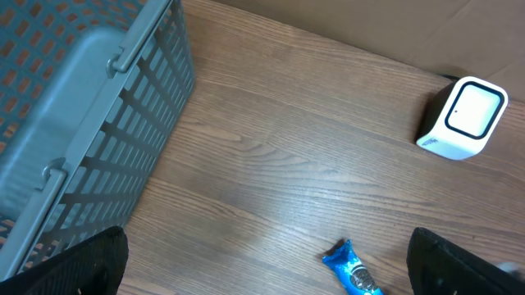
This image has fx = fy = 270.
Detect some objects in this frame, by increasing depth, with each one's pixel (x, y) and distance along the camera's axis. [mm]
- blue candy wrapper: [355, 278], 417 mm
- white black cube speaker: [458, 122], 436 mm
- blue plastic basket: [93, 93], 477 mm

